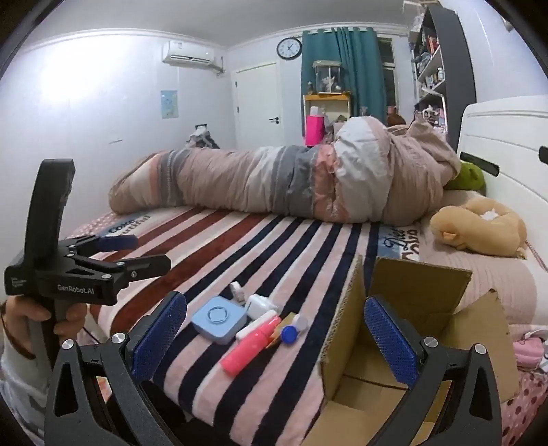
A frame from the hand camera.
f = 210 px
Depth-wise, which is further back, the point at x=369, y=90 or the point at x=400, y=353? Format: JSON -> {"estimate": "point at x=369, y=90"}
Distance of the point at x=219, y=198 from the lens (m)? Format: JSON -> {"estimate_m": 0.73}
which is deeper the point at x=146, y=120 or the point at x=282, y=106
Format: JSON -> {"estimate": "point at x=282, y=106"}
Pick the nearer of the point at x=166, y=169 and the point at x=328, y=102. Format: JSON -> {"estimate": "point at x=166, y=169"}
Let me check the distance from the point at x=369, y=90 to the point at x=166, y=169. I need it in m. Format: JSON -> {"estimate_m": 2.61}
